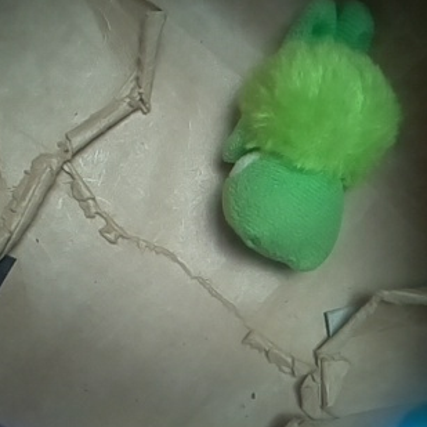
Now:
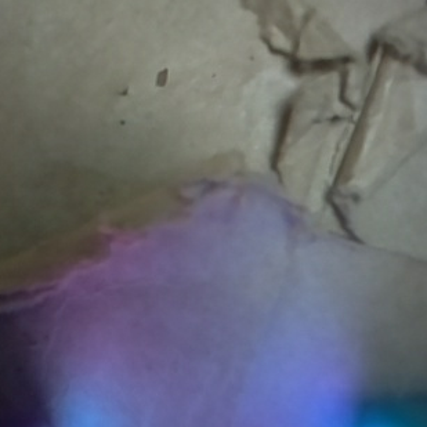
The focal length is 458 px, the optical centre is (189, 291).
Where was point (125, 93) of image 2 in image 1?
[243, 406]
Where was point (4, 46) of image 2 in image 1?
[201, 409]
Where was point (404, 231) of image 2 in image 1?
[351, 409]
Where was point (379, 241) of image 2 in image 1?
[344, 416]
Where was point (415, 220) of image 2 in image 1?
[353, 404]
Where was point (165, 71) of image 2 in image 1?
[253, 394]
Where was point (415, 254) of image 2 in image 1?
[359, 415]
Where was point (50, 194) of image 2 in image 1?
out of view
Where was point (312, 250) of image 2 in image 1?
out of view
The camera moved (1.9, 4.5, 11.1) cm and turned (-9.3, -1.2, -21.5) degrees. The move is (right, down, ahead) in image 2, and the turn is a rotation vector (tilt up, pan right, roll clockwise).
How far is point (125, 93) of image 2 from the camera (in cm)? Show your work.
In image 1: (243, 406)
Lens distortion: small
Without the rotation = (243, 406) rotated by (9.3, 1.2, 21.5) degrees = (220, 344)
Shift in y = 344 − 93 = 251 px
Pixels from centre = 344 − 291 = 53 px
Depth = (focal length × move down − pixels from centre × move ahead) / shift = (458 × 4.5 − 53 × 11.1) / 251 = (2061 − 588.3) / 251 = 1472.7 / 251 = 5.9 cm
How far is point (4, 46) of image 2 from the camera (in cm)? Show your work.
In image 1: (201, 409)
Lens distortion: too large to triangulate
Depth by eye ≈ 5.3 cm
